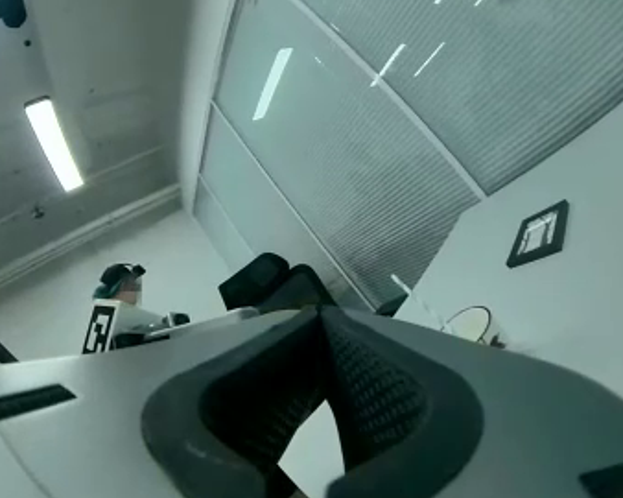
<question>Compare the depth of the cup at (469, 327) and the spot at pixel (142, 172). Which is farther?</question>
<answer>spot at pixel (142, 172)</answer>
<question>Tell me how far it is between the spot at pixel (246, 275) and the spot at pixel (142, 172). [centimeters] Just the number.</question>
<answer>295</answer>
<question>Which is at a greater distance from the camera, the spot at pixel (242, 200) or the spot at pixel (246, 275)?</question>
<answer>spot at pixel (242, 200)</answer>
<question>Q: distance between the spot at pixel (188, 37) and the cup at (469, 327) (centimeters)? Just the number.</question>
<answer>249</answer>
